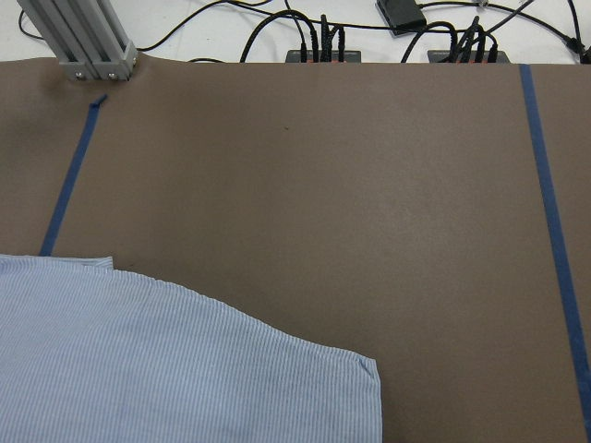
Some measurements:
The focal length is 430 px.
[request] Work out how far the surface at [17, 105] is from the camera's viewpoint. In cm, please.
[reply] Maybe 41.4 cm.
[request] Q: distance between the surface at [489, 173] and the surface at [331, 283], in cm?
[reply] Somewhere around 16.2 cm.
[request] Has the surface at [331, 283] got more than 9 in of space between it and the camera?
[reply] yes
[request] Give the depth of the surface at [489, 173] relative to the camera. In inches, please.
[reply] 13.8 in, roughly.
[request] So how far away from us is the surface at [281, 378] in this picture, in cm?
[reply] Around 28.2 cm.
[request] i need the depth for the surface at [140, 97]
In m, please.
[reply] About 0.408 m.
